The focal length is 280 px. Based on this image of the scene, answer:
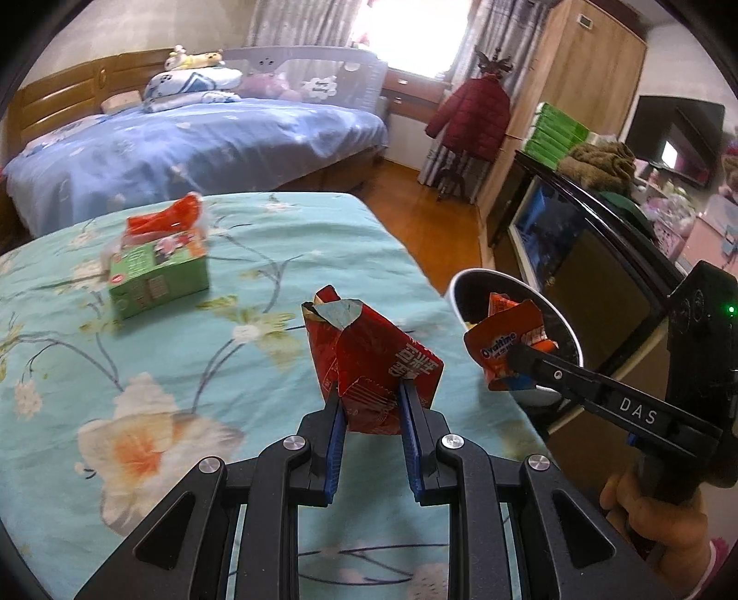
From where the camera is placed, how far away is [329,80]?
1.341 m

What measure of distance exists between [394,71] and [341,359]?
8.649 feet

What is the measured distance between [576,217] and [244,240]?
730 mm

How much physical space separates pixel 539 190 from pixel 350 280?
3.367 feet

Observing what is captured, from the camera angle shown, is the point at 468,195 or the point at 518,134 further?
the point at 468,195

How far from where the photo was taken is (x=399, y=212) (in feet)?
5.216

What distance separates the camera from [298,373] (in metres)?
0.167

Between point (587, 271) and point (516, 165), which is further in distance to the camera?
point (516, 165)

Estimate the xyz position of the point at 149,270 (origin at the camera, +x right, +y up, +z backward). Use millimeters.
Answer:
(-159, 33, -154)

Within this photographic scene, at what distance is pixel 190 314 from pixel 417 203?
182.6 centimetres

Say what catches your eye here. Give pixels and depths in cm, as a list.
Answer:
- floral bedsheet (231, 369): 15.5 cm
- green tissue box (159, 277): 15.9 cm
- red crumpled packet (369, 365): 9.9 cm

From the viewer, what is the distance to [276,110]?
685 millimetres

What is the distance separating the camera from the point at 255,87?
1422 mm

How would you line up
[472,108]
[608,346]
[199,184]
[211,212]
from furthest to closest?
[472,108]
[199,184]
[608,346]
[211,212]

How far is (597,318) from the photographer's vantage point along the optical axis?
0.394m

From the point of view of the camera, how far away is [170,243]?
6.90 inches

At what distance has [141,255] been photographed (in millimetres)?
159

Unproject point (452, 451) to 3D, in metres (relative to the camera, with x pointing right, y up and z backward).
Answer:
(0.022, -0.037, -0.070)
